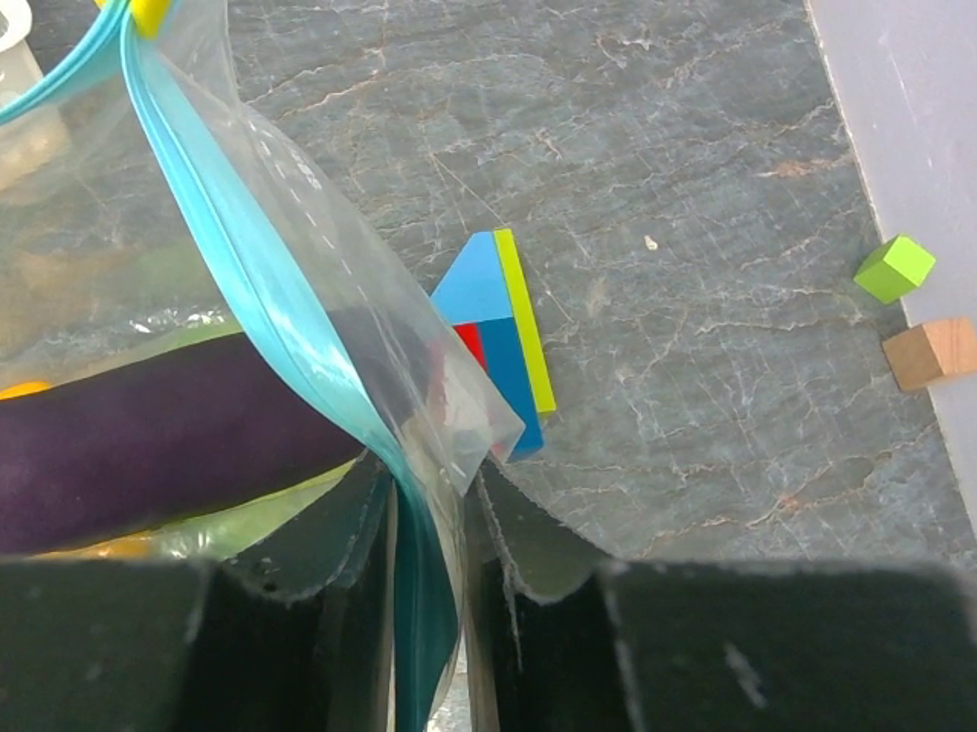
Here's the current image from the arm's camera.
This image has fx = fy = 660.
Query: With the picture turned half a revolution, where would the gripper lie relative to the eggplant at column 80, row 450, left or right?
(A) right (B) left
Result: (B) left
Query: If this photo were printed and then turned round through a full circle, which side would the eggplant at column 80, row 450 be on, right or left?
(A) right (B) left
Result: (B) left
